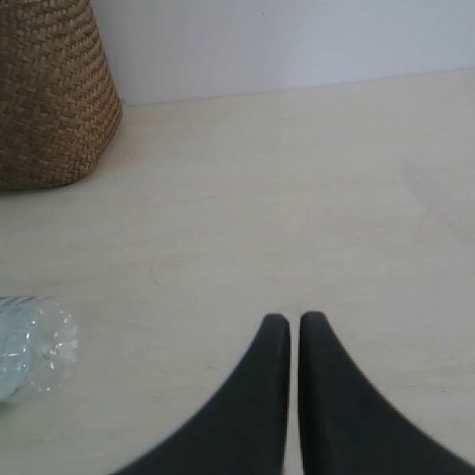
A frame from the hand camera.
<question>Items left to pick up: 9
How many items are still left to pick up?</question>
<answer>9 items</answer>
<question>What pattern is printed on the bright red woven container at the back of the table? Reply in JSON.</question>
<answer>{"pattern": null, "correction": "The woven container is brown, not bright red, and no printed pattern is visible on it."}</answer>
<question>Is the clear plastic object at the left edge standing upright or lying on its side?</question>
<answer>It is lying on its side.</answer>
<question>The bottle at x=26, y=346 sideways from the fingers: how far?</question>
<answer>0.156 metres to the left</answer>
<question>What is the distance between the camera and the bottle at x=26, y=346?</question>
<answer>0.289 metres</answer>
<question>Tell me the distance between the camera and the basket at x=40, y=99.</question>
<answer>0.452 metres</answer>
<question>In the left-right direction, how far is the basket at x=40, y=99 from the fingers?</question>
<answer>0.231 metres to the left</answer>
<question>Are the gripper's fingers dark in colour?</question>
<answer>Yes, the gripper's fingers are black.</answer>
